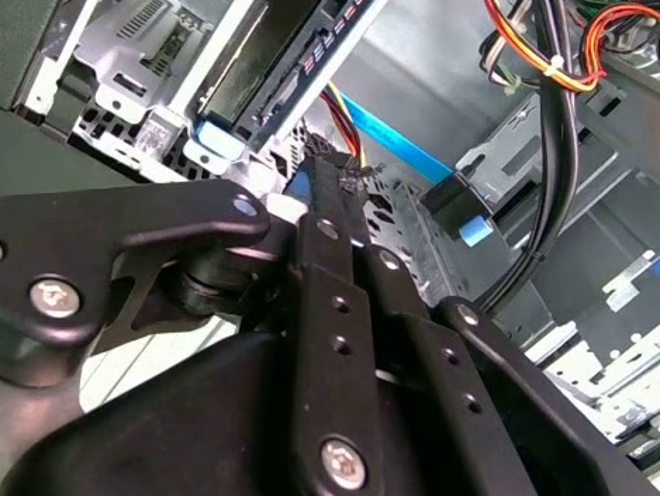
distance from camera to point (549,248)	0.263 m
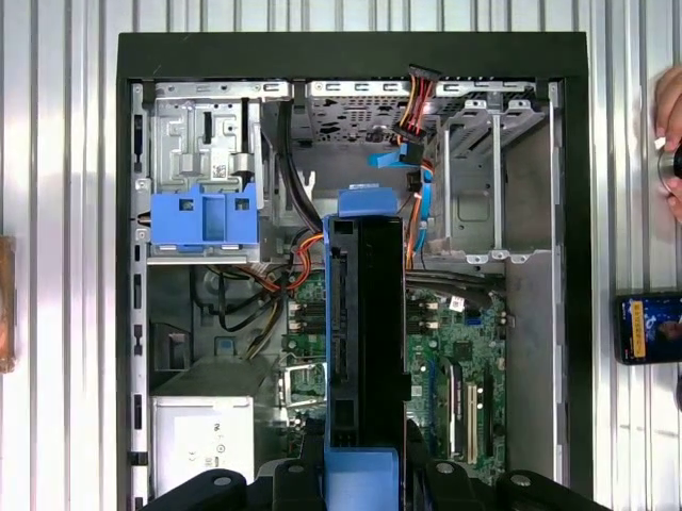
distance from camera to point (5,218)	0.487 m
